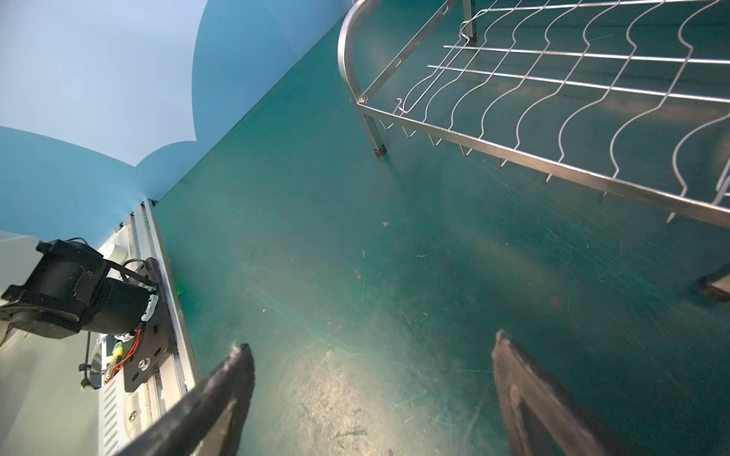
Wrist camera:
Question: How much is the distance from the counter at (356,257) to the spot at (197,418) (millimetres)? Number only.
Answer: 233

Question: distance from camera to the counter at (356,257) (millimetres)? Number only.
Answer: 294

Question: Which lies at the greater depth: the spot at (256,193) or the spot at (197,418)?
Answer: spot at (256,193)

